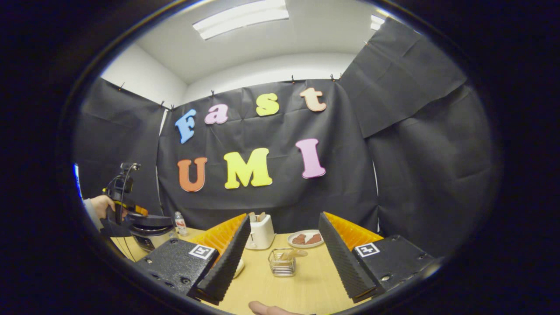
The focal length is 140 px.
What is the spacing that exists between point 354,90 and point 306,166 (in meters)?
0.805

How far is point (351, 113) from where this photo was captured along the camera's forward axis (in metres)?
0.994

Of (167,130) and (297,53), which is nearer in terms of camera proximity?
(167,130)

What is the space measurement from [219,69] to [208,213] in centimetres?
237.2

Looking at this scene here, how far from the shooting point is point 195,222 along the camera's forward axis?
0.892 metres

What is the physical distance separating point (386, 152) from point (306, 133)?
0.601 meters

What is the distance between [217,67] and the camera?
1.683 meters

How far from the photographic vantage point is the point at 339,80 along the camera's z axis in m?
1.070

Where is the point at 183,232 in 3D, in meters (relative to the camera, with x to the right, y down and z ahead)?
(-0.639, 0.534, 0.639)

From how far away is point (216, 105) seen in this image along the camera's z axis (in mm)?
1185

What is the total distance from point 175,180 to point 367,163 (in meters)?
1.558

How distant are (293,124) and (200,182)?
900 mm

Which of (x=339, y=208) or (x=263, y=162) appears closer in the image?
(x=339, y=208)

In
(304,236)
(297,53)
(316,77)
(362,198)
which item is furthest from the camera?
(297,53)

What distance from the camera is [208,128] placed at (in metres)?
1.124

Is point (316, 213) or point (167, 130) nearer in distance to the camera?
point (316, 213)

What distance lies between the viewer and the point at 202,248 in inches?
2.69

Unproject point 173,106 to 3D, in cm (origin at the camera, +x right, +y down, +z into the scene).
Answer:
(-129.0, -73.9, 121.8)

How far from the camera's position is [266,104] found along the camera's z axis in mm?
1148

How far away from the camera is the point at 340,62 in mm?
1401

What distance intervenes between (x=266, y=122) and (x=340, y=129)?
1.916 ft

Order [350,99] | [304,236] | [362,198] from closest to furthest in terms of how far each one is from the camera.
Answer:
[304,236] → [362,198] → [350,99]

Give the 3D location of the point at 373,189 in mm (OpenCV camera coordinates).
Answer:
(663, 240, 848)
